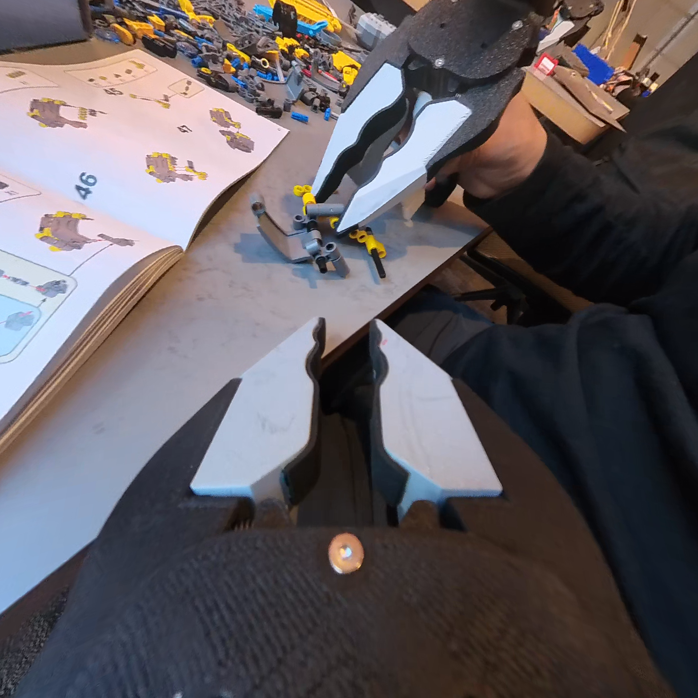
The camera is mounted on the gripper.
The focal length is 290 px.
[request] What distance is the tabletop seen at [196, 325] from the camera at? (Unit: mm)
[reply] 139
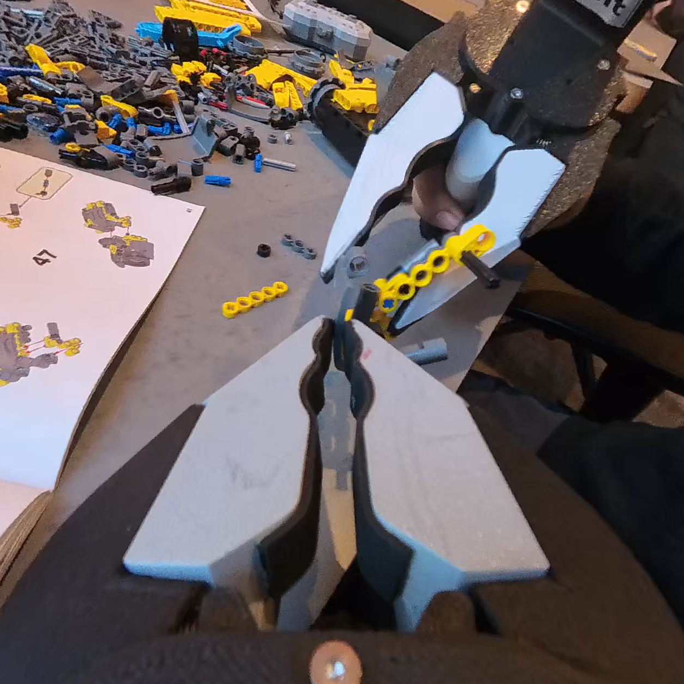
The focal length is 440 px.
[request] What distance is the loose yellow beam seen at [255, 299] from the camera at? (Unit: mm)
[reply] 224
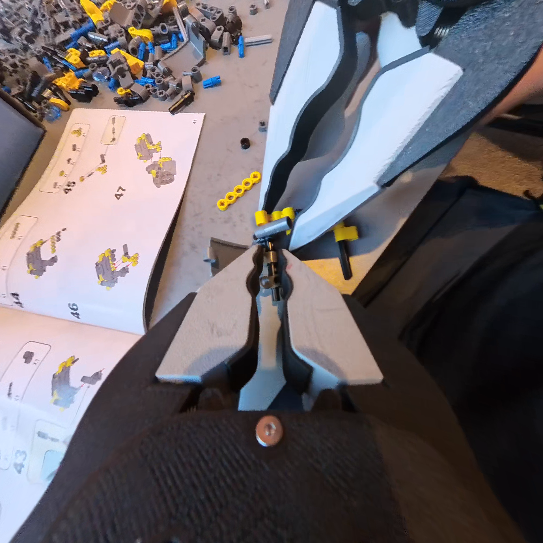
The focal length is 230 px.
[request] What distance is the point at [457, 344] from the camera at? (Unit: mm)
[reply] 164
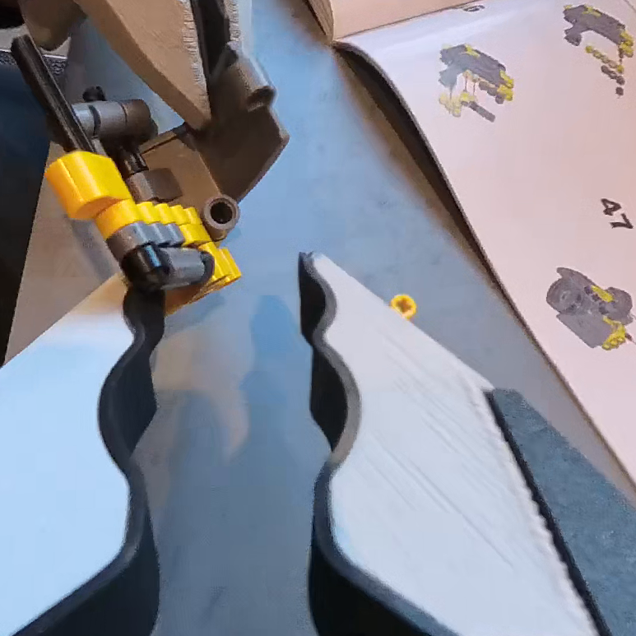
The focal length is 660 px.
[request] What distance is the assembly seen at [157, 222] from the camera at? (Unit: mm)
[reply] 119
